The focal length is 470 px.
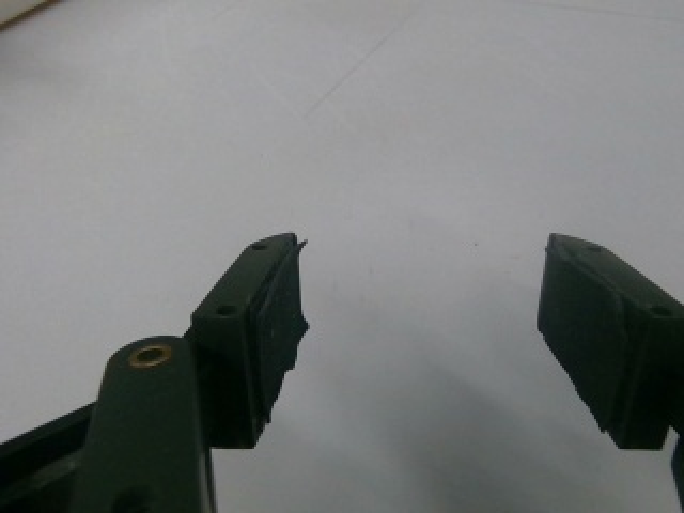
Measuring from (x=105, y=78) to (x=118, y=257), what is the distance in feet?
0.471

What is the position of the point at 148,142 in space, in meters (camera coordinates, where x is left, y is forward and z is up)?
(0.088, 0.221, 0.053)

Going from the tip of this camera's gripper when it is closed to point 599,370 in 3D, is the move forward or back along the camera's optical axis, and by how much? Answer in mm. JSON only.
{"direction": "back", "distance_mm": 34}

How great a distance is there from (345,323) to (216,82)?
16.5 centimetres

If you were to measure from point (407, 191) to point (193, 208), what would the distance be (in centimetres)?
8.3

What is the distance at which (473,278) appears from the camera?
14.2 centimetres

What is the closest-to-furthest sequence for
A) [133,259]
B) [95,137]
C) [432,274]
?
[432,274]
[133,259]
[95,137]

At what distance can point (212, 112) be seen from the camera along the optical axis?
0.228 metres

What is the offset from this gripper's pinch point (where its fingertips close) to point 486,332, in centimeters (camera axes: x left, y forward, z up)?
(-2.2, 1.9, -1.5)

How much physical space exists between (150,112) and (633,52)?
0.761 ft

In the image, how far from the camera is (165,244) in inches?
6.96

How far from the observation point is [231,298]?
7.6 cm

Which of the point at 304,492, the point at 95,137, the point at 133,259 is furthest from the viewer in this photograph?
the point at 95,137

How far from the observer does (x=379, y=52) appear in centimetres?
23.7

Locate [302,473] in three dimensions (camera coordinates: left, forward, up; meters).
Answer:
(0.010, 0.116, -0.054)

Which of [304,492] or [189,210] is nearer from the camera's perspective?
[304,492]

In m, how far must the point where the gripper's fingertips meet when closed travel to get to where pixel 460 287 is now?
0.035

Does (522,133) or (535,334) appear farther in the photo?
(522,133)

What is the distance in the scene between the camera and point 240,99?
231 millimetres

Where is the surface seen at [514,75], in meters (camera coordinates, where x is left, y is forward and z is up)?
(-0.079, 0.205, 0.083)

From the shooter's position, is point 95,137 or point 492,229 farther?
point 95,137

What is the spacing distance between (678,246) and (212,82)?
222 millimetres

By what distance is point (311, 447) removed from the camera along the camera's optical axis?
120 millimetres

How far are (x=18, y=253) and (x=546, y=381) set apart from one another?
19.4cm

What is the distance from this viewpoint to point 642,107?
0.177 m

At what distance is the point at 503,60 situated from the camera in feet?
0.702

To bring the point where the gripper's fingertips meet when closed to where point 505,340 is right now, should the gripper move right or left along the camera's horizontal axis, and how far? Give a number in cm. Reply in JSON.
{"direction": "right", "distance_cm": 2.7}
